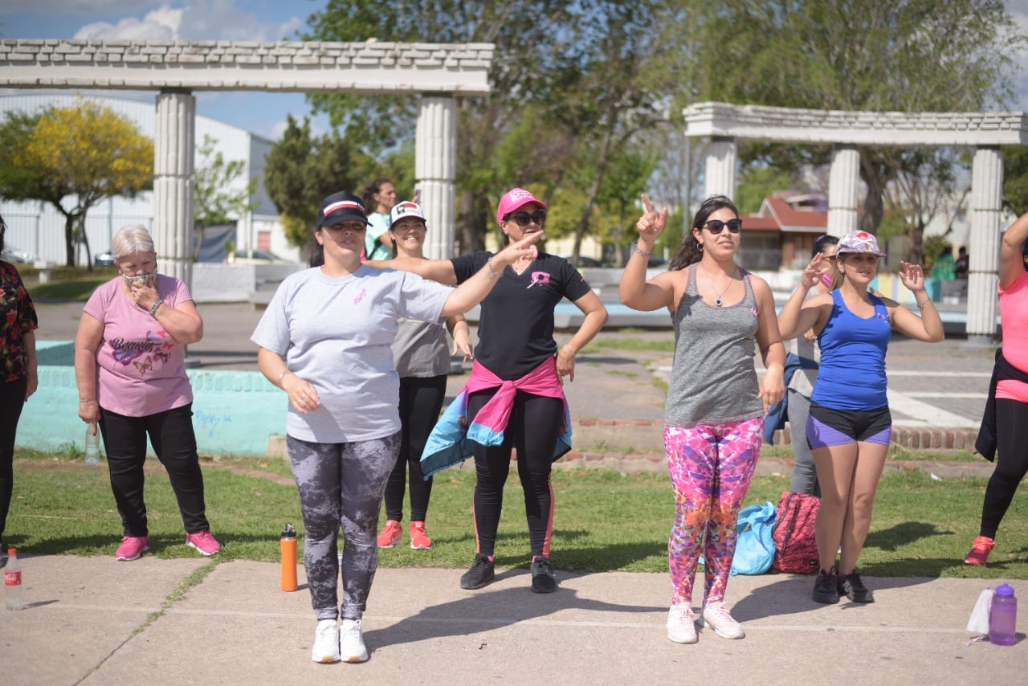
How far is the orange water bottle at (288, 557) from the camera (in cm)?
539.8
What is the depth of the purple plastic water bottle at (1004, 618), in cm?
471.5
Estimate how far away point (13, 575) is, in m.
5.004
